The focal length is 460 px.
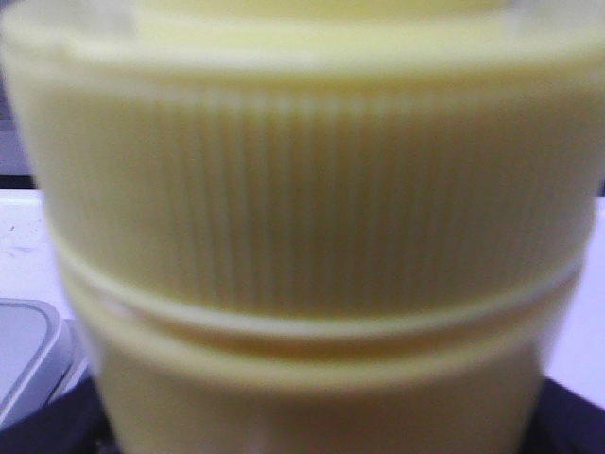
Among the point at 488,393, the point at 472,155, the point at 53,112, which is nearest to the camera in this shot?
the point at 488,393

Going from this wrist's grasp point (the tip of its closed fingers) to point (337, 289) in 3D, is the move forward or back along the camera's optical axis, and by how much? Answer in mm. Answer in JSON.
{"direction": "back", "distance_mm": 26}

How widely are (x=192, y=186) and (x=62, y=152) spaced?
43 mm

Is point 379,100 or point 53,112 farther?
point 53,112

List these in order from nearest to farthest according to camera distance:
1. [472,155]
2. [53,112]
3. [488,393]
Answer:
[488,393] < [472,155] < [53,112]

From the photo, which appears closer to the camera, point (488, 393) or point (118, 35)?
point (488, 393)

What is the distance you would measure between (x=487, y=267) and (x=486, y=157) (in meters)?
0.026

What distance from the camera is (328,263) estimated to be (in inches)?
3.50

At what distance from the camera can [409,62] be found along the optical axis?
0.312 ft

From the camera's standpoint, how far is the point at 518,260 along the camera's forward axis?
0.369 ft

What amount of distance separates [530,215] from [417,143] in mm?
40

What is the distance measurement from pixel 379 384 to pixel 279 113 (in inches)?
2.04

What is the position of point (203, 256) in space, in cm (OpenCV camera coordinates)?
(-1.9, 0.8, 9.1)

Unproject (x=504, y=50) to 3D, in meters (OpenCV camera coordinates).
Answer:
(0.050, -0.041, 0.115)

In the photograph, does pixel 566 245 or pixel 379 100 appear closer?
pixel 379 100

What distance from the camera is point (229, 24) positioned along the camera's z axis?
0.389ft

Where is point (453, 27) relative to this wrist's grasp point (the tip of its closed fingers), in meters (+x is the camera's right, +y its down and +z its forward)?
(0.038, -0.082, 0.008)

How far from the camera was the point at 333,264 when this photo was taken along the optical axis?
0.089m

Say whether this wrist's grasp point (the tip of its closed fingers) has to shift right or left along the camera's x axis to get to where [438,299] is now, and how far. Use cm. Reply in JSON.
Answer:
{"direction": "right", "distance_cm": 2.6}

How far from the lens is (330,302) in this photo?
0.091 m

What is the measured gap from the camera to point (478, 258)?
10.2 cm

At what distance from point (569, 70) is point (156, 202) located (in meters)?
0.106

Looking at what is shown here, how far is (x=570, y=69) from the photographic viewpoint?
0.119 m

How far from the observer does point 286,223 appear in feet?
0.285

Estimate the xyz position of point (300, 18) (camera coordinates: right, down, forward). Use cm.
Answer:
(0.0, -5.1, 12.0)

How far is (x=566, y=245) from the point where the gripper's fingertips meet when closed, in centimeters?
7.6
